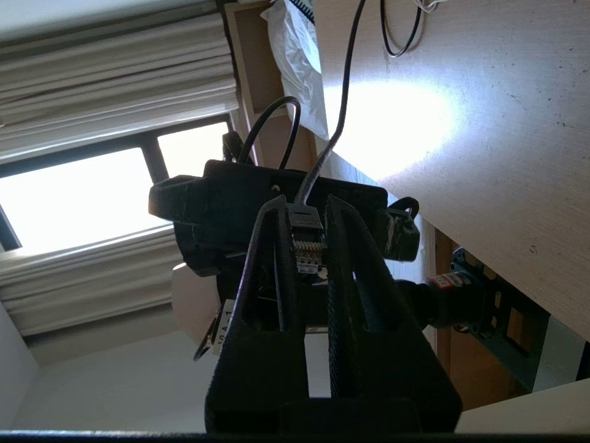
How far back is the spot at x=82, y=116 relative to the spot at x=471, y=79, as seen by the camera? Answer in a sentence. The distance from the camera to the spot at x=82, y=116 exceeds that to the spot at x=471, y=79 by 172 centimetres.
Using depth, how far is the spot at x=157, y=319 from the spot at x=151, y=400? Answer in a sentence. The 3D distance between the spot at x=157, y=319 and the spot at x=151, y=400 comes to 60 centimetres.
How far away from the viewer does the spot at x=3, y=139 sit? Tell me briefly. The spot at x=3, y=139 sits 219 centimetres from the camera.
